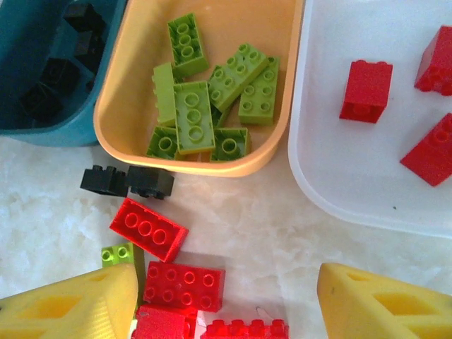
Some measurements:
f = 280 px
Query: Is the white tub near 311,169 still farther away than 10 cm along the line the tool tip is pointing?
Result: yes
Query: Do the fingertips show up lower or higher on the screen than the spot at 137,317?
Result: higher
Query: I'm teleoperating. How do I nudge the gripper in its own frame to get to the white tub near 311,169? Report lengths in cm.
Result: right: 7.5, down: 3.2 and forward: 15.1
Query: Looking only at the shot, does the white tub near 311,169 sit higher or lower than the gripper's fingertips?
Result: higher
